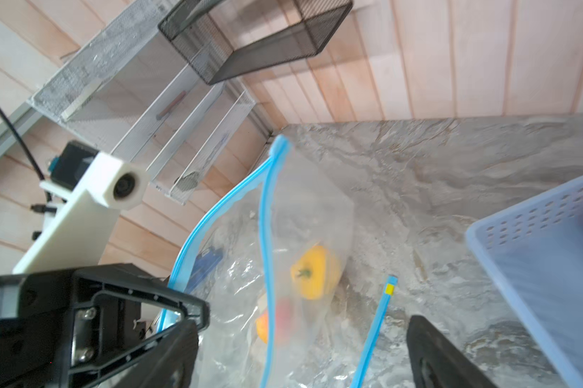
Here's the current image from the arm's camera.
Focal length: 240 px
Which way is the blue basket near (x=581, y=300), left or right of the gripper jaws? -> My answer: right.
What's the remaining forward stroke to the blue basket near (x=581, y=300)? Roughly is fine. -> 12 cm.
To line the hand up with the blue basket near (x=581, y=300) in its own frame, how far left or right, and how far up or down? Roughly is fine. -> It's 30 cm to the right and 12 cm down in the gripper's frame.
